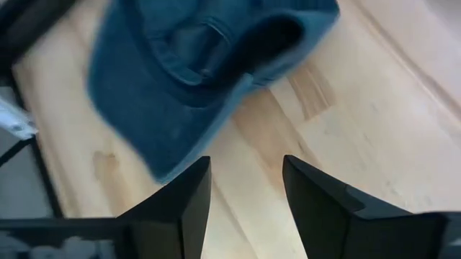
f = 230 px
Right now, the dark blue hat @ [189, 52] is 15.7 centimeters from the gripper tips.
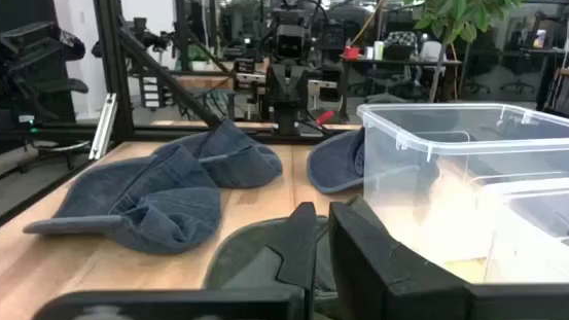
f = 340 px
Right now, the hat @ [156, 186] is 39.7 centimeters from the gripper tips.
